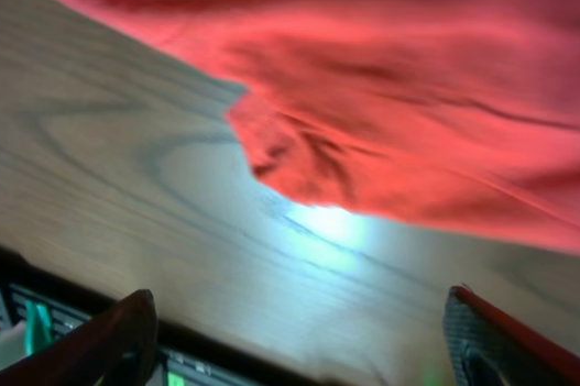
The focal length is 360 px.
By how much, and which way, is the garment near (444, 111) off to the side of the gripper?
7.0 cm right
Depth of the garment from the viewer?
17.1 cm
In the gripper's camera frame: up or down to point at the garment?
up
